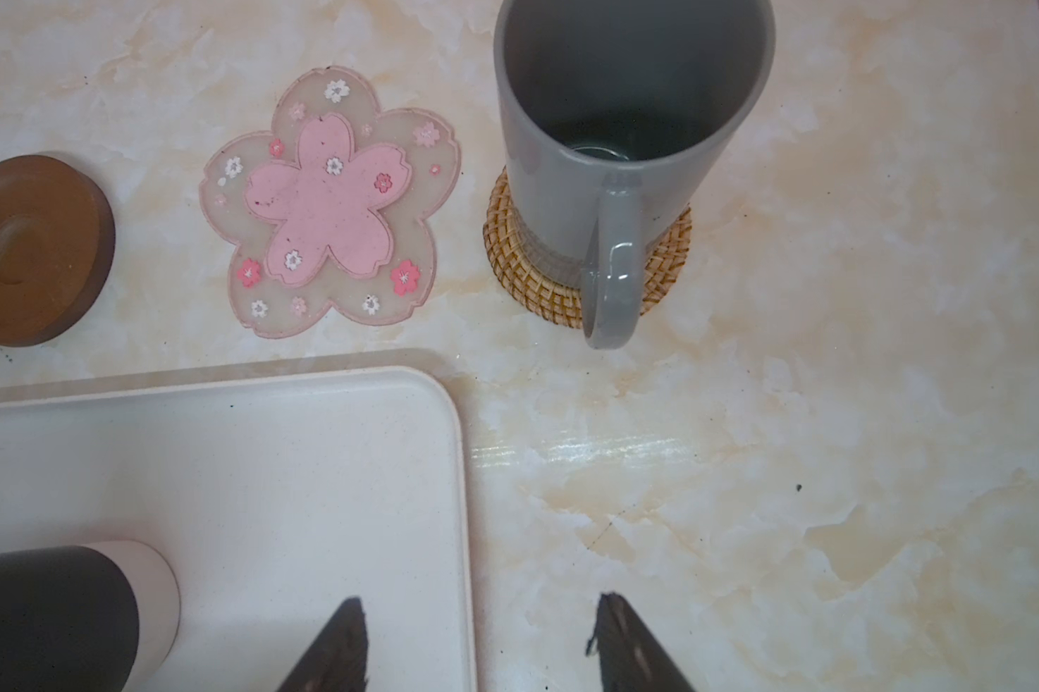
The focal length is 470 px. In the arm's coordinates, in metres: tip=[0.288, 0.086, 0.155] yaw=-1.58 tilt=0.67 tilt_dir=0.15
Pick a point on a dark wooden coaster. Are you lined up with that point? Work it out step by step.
Dark wooden coaster: at (25, 244)
Going straight down, the gripper lands at: (509, 522)
Error right in the image ≈ -0.287 m
Error up in the image ≈ 0.146 m
Image right, in the arm's axes = (cos(yaw), sin(yaw)) = (cos(-1.58), sin(-1.58)) = (-0.009, -1.000)
Image up, in the arm's axes = (-sin(yaw), cos(yaw)) = (1.000, -0.009)
Move = error right * image right + error up * image up = -0.287 * (-0.009, -1.000) + 0.146 * (1.000, -0.009) = (0.149, 0.286) m
New position = tip + move = (0.288, 0.086) + (0.149, 0.286) = (0.437, 0.372) m
Length of the move = sqrt(0.149^2 + 0.286^2) = 0.322 m
Lined up (within 0.02 m)? 0.322 >= 0.02, so no
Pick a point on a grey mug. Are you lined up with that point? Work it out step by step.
Grey mug: at (636, 35)
Going straight down, the gripper lands at: (509, 522)
Error right in the image ≈ 0.053 m
Error up in the image ≈ 0.175 m
Image right, in the arm's axes = (cos(yaw), sin(yaw)) = (cos(-1.58), sin(-1.58)) = (-0.009, -1.000)
Image up, in the arm's axes = (-sin(yaw), cos(yaw)) = (1.000, -0.009)
Move = error right * image right + error up * image up = 0.053 * (-0.009, -1.000) + 0.175 * (1.000, -0.009) = (0.175, -0.055) m
New position = tip + move = (0.288, 0.086) + (0.175, -0.055) = (0.463, 0.031) m
Length of the move = sqrt(0.175^2 + (-0.055)^2) = 0.183 m
Lined up (within 0.02 m)? 0.183 >= 0.02, so no
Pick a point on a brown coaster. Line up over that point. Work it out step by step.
Brown coaster: at (551, 299)
Going straight down, the gripper lands at: (509, 522)
Error right in the image ≈ 0.023 m
Error up in the image ≈ 0.104 m
Image right, in the arm's axes = (cos(yaw), sin(yaw)) = (cos(-1.58), sin(-1.58)) = (-0.009, -1.000)
Image up, in the arm's axes = (-sin(yaw), cos(yaw)) = (1.000, -0.009)
Move = error right * image right + error up * image up = 0.023 * (-0.009, -1.000) + 0.104 * (1.000, -0.009) = (0.104, -0.024) m
New position = tip + move = (0.288, 0.086) + (0.104, -0.024) = (0.392, 0.062) m
Length of the move = sqrt(0.104^2 + (-0.024)^2) = 0.107 m
Lined up to begin with (within 0.02 m)? 0.107 >= 0.02, so no
